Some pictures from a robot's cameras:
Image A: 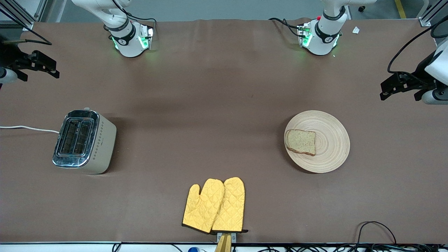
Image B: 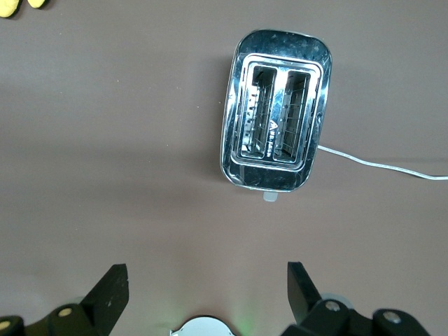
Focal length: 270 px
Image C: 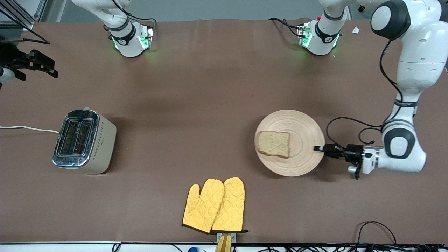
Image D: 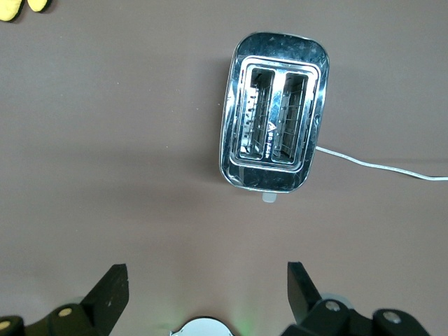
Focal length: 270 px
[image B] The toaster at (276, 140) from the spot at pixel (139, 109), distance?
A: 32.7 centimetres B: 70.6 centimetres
A
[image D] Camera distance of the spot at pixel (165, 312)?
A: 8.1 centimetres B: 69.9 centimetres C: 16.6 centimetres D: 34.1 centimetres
B
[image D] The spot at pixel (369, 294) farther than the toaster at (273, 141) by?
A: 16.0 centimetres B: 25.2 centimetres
B
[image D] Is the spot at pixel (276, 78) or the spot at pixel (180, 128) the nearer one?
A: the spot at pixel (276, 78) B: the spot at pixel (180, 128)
A
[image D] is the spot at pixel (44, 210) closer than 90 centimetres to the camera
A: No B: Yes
B
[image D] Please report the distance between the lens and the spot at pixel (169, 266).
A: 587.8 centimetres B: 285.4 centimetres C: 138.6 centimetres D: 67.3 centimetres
D
